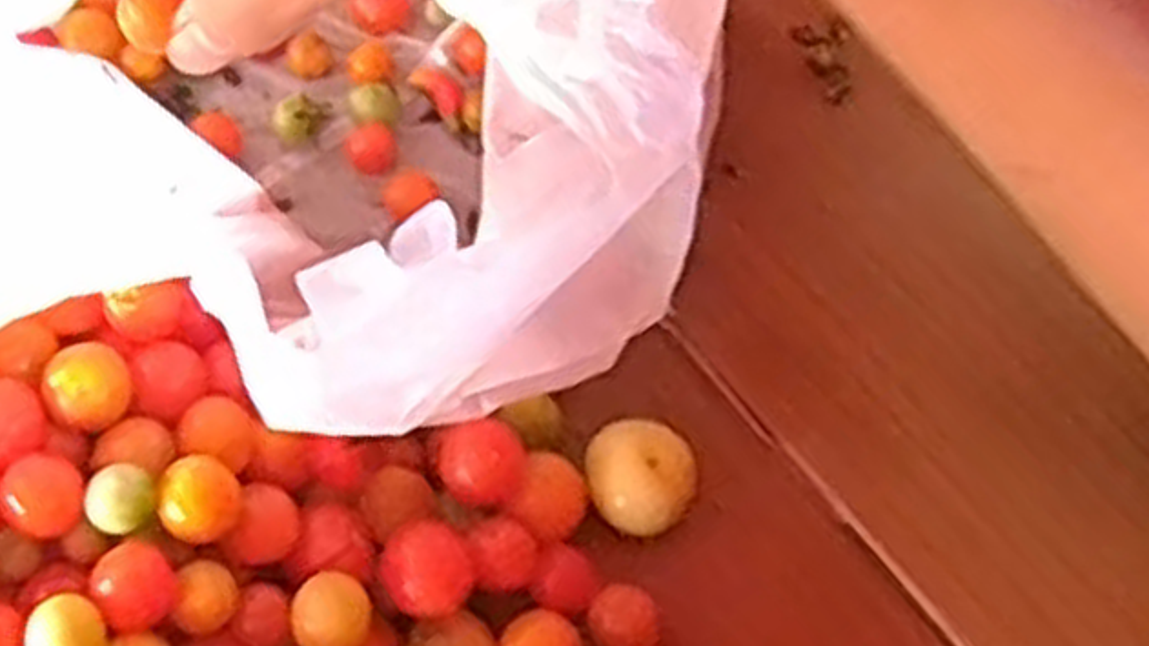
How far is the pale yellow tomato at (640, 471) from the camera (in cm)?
34.6
